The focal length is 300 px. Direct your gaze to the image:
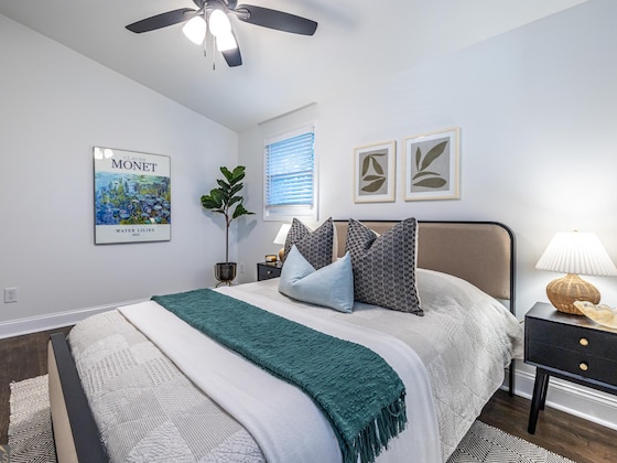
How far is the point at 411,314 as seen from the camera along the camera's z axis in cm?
164

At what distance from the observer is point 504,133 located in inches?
83.7

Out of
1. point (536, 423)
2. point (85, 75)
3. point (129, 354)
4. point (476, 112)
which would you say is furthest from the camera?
point (85, 75)

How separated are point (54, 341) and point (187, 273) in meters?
2.62

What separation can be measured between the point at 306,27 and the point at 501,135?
1474 millimetres

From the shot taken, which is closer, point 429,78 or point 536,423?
point 536,423

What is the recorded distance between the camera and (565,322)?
1.59m

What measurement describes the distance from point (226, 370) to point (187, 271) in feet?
10.6

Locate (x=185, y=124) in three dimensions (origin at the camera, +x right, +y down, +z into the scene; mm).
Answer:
(-1619, -1406, 3879)

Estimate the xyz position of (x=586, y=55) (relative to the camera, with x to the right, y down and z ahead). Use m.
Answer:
(1.60, -1.01, 1.85)

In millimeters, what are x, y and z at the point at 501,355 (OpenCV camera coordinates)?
(1068, 690, 1744)

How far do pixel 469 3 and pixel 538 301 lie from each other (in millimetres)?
1895

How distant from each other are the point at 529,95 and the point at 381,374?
203 cm

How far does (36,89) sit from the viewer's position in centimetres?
282

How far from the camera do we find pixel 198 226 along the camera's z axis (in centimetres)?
406

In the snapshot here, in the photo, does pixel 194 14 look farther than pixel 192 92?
No

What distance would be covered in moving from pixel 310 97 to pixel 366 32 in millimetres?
1050

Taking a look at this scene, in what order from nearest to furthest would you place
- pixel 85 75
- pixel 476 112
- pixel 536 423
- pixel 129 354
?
1. pixel 129 354
2. pixel 536 423
3. pixel 476 112
4. pixel 85 75

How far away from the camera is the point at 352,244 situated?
1.98 metres

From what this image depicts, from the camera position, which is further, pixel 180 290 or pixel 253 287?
pixel 180 290

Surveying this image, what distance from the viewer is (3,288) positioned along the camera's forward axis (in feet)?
8.84

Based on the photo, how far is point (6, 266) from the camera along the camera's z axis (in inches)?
106

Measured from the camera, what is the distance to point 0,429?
155cm
